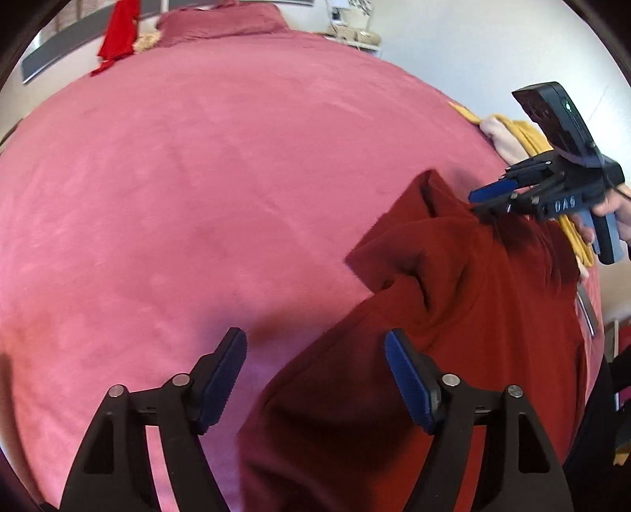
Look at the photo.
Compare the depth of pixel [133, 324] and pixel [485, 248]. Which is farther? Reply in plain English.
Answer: Of pixel [133, 324] and pixel [485, 248], the one sitting further away is pixel [485, 248].
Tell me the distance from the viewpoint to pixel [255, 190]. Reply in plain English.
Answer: The photo places pixel [255, 190] at a depth of 8.0 inches.
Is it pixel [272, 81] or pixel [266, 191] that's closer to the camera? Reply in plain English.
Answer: Between pixel [266, 191] and pixel [272, 81], the nearer to the camera turns out to be pixel [266, 191].
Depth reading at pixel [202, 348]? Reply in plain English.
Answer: The z-distance from the camera to pixel [202, 348] is 5.3 inches.
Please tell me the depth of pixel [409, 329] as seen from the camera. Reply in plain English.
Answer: In camera coordinates, pixel [409, 329] has a depth of 6.1 inches.
